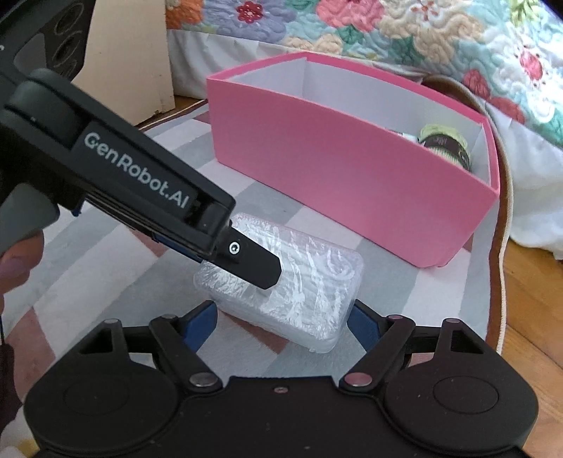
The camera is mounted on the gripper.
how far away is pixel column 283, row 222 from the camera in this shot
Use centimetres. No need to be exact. 25 centimetres from the camera.
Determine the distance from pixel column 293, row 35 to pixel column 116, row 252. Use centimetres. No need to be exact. My estimate is 43 centimetres.
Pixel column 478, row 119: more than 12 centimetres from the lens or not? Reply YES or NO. YES
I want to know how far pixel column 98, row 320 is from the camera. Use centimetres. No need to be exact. About 17 centimetres from the camera.
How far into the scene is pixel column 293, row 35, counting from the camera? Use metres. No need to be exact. Close to 0.35 metres.
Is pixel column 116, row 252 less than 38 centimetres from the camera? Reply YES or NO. YES
